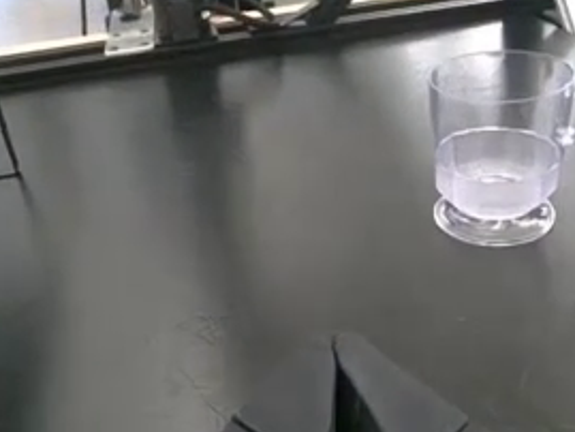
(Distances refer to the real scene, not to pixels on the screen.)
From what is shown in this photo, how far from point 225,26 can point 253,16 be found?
0.03 meters

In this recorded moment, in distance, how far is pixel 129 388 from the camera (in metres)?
0.31

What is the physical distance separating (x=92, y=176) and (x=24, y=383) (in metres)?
0.22

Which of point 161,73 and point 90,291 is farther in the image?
point 161,73

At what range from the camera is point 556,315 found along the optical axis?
1.071ft

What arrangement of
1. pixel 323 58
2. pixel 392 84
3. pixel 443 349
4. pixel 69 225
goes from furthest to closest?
pixel 323 58 → pixel 392 84 → pixel 69 225 → pixel 443 349

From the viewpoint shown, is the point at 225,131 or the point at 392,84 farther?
the point at 392,84

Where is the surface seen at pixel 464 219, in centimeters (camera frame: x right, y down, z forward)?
(9.8, 0.2, 38.5)

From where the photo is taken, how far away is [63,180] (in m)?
0.51

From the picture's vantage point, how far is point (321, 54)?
2.296ft

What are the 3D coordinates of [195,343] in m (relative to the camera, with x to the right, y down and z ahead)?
(-0.045, 0.062, 0.331)

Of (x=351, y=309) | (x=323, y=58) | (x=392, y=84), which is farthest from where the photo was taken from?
(x=323, y=58)

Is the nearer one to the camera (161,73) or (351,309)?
(351,309)

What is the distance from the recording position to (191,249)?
0.41 meters

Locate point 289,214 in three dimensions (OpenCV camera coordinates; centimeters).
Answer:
(0.1, 0.0, 43.1)

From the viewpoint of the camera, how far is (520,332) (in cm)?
31.8

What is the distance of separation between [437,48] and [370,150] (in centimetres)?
22.9

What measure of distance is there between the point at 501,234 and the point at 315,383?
0.32 metres

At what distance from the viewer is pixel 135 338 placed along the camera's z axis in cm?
33.9

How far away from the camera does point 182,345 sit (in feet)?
1.09

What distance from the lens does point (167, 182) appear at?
487 millimetres

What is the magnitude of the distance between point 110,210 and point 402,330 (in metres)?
0.23

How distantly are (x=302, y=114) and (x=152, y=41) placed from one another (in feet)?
0.85
